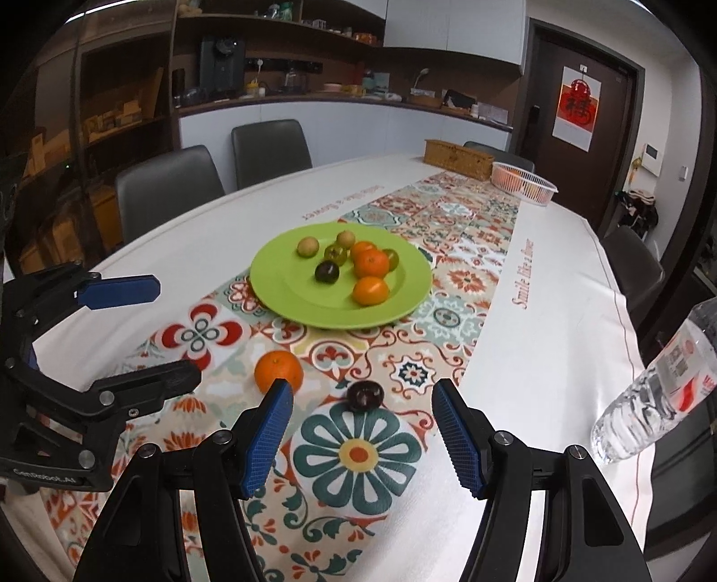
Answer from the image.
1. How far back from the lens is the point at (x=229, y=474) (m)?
0.063 m
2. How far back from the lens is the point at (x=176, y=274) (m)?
0.325 m
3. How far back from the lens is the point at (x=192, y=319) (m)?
0.267 m
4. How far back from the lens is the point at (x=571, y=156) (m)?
1.461 m
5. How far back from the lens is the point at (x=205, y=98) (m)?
0.702 m
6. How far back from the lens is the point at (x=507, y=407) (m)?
0.219 m
